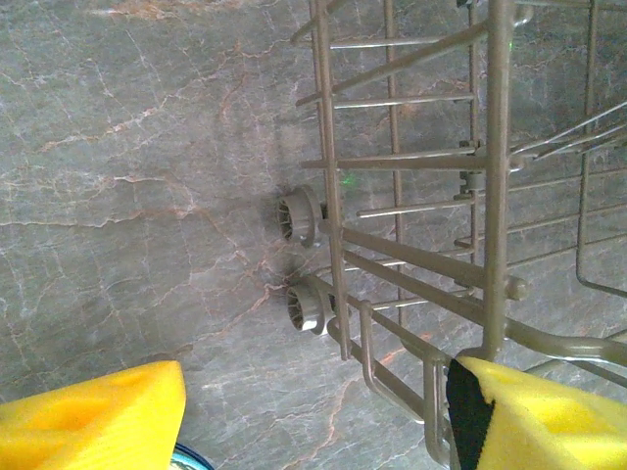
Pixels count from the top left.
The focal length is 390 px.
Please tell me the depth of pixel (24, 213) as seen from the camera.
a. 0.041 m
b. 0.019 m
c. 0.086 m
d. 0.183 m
d
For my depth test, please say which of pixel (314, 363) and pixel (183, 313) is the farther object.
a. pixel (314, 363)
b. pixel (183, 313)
a
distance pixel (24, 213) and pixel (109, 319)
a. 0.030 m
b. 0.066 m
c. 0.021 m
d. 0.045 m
b
